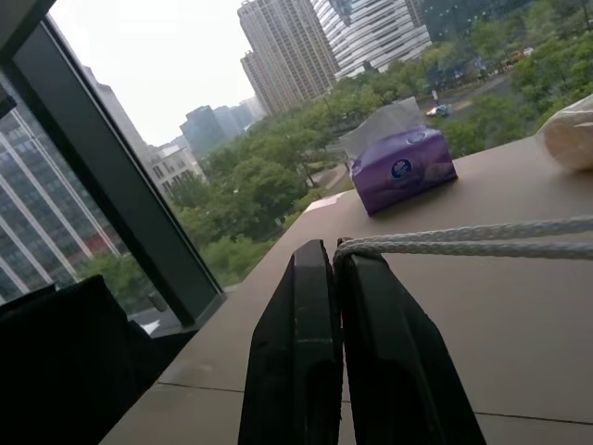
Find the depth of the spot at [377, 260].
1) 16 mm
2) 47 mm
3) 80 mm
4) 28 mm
3
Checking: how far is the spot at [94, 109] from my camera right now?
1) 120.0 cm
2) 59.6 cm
1
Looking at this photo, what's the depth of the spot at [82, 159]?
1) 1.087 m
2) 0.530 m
1
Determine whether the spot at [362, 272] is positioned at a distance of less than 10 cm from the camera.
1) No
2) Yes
2
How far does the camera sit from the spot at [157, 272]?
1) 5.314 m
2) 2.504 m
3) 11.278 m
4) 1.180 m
4
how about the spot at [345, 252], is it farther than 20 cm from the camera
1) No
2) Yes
1
